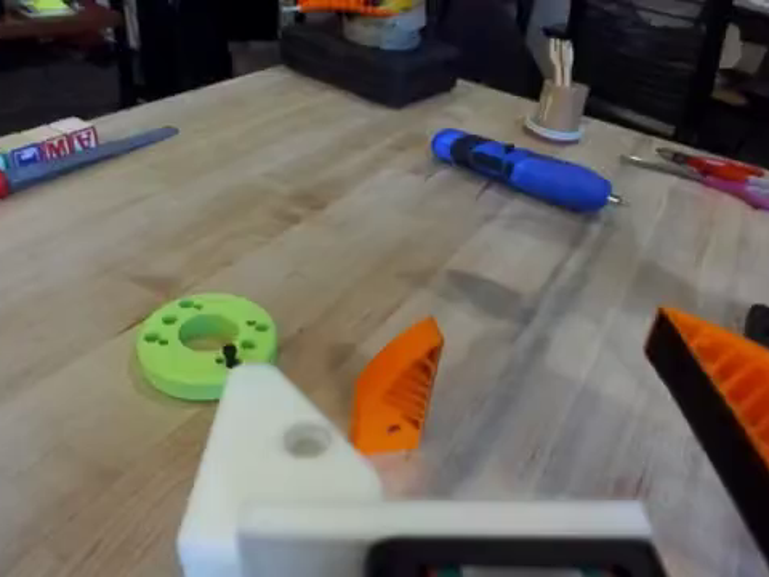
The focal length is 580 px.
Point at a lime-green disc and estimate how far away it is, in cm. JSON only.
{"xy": [199, 322], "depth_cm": 39.8}
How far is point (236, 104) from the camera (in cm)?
76.1
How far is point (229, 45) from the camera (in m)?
2.356
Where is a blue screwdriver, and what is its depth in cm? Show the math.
Location: (563, 183)
Endpoints: (431, 142), (621, 201)
Apparent span = √((621 − 431)² + (201 − 142)²) = 199 px
True span ≈ 22.5 cm
Distance from the camera = focal length × true span / apparent span = 580 × 22.5 / 199 = 65.6 cm
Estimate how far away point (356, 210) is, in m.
0.577
